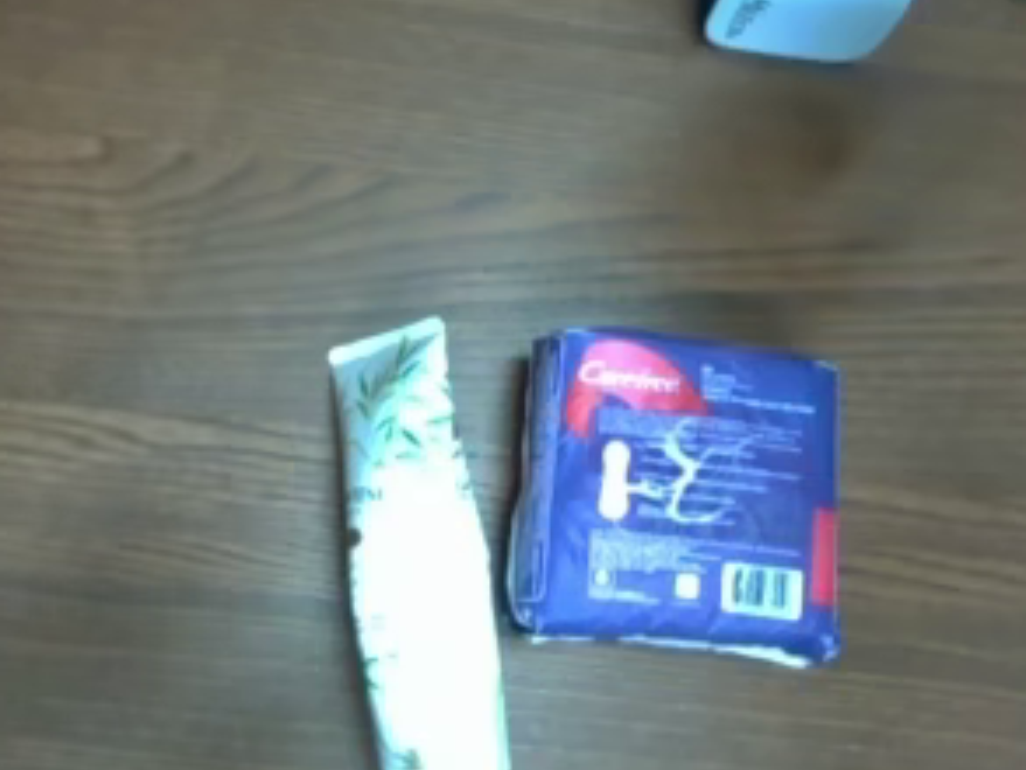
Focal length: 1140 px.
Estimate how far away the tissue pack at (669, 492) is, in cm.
46.3
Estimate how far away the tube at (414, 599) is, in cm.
44.6
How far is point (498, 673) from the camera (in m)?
0.45
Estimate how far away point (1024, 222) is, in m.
0.57
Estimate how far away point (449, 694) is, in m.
0.43
